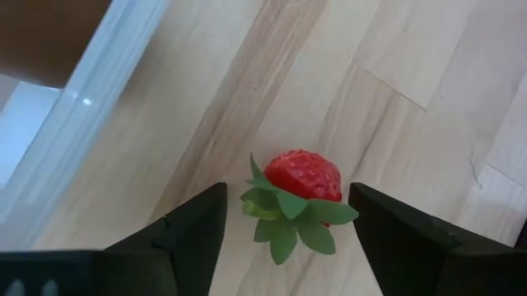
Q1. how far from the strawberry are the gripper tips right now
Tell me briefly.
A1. 1.6 centimetres away.

